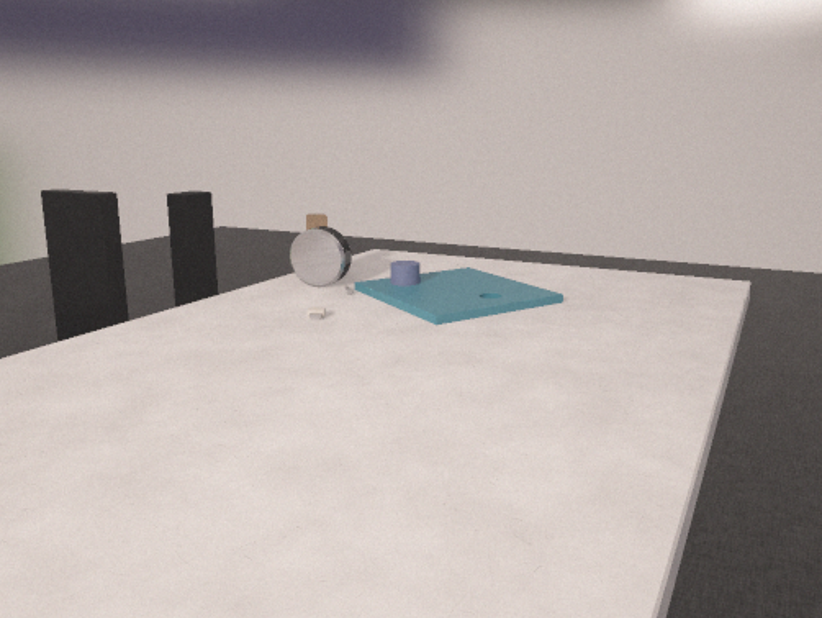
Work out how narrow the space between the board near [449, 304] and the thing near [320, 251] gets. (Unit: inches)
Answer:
Around 0.9 inches
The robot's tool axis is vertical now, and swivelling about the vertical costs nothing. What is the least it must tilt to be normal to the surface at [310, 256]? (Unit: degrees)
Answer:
Around 90°
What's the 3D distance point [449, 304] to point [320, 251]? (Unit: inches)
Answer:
Around 9.1 inches
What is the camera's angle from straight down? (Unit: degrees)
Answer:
Around 75°
